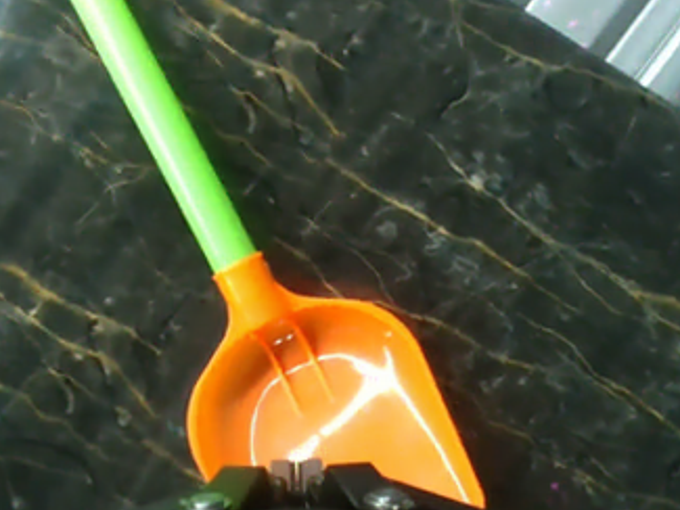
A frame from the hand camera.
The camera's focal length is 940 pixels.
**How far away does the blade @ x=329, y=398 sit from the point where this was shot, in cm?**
41.0 cm

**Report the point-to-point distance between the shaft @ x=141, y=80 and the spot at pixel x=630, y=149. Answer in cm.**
20.7 cm

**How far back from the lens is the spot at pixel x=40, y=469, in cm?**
42.1 cm

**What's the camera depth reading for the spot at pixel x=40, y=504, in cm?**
42.3 cm

